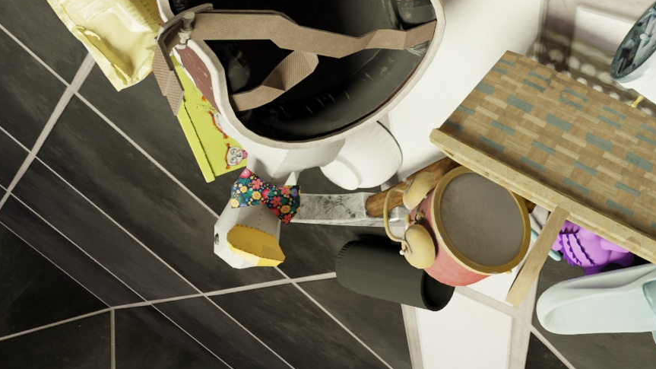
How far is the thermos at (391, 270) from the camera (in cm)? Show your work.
Opposite edges: (337, 256), (454, 289)
Real size parallel to the image plane ≈ 18.7 cm
Size in pixels = √((454 - 337)² + (289 - 256)²) = 122 px
Focal length ≈ 700 px
Depth = focal length × real size / size in pixels = 700 × 18.7 / 122 = 107.3 cm
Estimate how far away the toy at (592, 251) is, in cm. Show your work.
Opposite edges: (560, 229), (630, 264)
Real size parallel to the image plane ≈ 8.8 cm
Size in pixels = √((630 - 560)² + (264 - 229)²) = 78 px
Depth = focal length × real size / size in pixels = 700 × 8.8 / 78 = 79.0 cm
